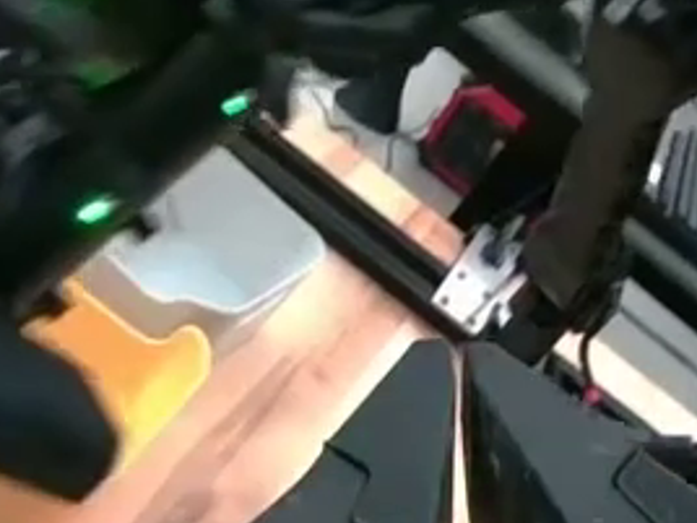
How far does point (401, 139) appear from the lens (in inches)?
118.84

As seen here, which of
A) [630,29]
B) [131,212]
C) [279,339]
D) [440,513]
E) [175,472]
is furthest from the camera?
[279,339]

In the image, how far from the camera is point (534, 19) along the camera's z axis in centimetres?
106.4

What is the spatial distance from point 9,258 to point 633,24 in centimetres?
32.7

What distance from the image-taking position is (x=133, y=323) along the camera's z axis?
509 mm

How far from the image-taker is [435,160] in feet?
9.723

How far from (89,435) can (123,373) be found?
0.258 metres

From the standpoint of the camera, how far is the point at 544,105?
989 mm

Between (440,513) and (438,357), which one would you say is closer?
(440,513)

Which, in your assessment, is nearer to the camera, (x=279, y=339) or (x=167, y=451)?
(x=167, y=451)

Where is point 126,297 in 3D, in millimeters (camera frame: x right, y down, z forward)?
(-132, 21, 511)

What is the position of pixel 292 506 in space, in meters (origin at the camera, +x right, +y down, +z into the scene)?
(-0.004, 0.019, 0.066)

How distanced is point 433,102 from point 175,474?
2.812m

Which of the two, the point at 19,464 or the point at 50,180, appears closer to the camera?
the point at 19,464

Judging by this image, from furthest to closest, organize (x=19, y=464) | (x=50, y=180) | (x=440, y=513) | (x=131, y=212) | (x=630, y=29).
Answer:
(x=630, y=29) > (x=131, y=212) > (x=50, y=180) > (x=19, y=464) > (x=440, y=513)

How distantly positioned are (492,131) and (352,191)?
2.124 meters

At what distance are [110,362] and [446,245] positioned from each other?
0.423 metres

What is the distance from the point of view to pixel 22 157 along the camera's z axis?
0.855 ft

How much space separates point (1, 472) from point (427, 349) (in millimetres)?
173

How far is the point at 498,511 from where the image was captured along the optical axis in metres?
0.085

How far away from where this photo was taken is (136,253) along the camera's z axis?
24.08 inches

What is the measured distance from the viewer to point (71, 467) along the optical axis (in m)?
0.247

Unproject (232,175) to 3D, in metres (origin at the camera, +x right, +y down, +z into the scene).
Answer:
(-0.084, -0.064, 0.624)
